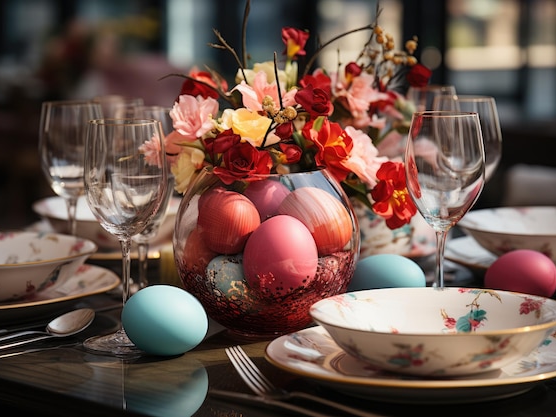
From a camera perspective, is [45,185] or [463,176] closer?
[463,176]

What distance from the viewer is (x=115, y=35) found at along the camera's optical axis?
20.9 feet

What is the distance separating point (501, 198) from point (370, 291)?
2.05 meters

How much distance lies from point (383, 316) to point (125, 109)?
0.62 meters

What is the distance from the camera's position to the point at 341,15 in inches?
232

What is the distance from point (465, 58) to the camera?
5.25 meters

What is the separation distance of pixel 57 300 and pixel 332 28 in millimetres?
5123

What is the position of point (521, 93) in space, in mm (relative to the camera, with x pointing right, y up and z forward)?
(1330, 628, 4993)

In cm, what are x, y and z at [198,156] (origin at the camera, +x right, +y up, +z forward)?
(-9, 6, 103)

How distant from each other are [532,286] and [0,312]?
2.08 ft

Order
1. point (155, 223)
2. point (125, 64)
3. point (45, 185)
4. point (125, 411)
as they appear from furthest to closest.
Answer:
point (125, 64) > point (45, 185) > point (155, 223) > point (125, 411)

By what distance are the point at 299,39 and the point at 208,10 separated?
616 centimetres

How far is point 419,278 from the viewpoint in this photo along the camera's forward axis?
42.2 inches

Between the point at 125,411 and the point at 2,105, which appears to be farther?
the point at 2,105

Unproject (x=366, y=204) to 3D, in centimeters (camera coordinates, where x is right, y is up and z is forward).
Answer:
(11, 0, 108)

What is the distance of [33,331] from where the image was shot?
1.02 metres

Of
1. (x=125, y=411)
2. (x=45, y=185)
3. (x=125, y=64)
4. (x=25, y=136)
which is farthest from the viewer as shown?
(x=125, y=64)

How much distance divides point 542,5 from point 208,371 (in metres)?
4.35

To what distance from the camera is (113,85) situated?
21.8ft

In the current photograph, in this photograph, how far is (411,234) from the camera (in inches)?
49.9

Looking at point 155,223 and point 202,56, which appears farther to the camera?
point 202,56

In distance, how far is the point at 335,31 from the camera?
598cm

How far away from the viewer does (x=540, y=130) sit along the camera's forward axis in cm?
309
